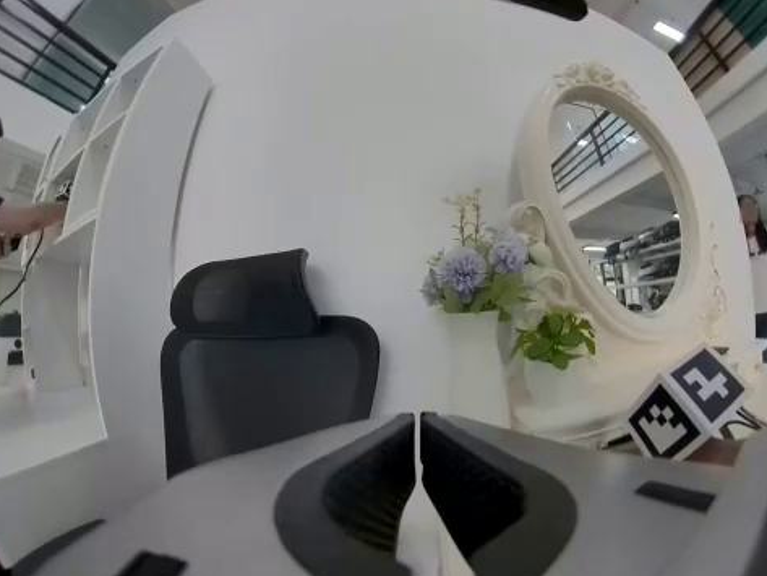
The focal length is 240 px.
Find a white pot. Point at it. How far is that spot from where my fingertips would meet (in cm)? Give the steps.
Where the fingertips would meet: at (427, 408), depth ≈ 11.0 cm
White pot: at (477, 391), depth ≈ 30.9 cm
Forward = object depth − fingertip depth = 30.9 − 11.0 = 19.9 cm
Right of the fingertips ≈ 8.0 cm
Down from the fingertips ≈ 7.5 cm
Total distance = √(forward² + right² + down²) = √(19.9² + 8.0² + 7.5²) = 22.7 cm
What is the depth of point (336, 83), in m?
0.532
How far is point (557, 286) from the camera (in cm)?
39.4
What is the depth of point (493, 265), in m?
0.273
